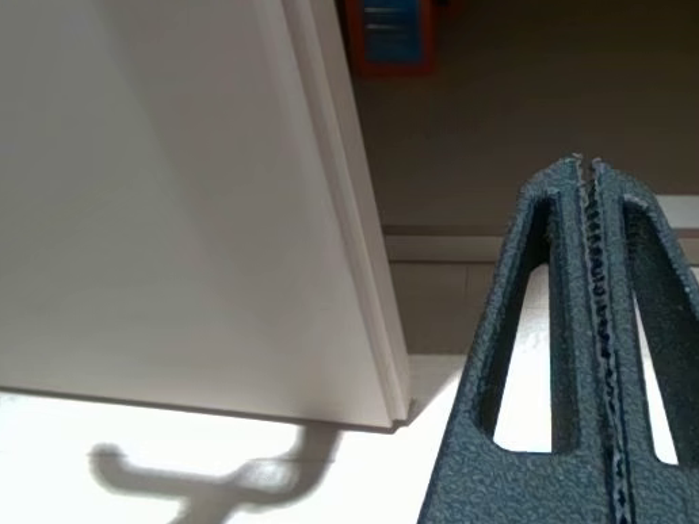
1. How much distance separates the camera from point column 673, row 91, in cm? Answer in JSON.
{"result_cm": 106.4}
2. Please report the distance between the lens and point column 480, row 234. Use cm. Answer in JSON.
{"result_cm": 99.8}
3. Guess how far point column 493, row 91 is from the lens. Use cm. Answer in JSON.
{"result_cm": 111.9}
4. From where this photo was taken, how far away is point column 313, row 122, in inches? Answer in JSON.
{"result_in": 23.7}
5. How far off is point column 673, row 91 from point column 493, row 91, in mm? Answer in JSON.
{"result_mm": 232}
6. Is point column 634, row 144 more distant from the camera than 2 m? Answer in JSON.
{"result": false}
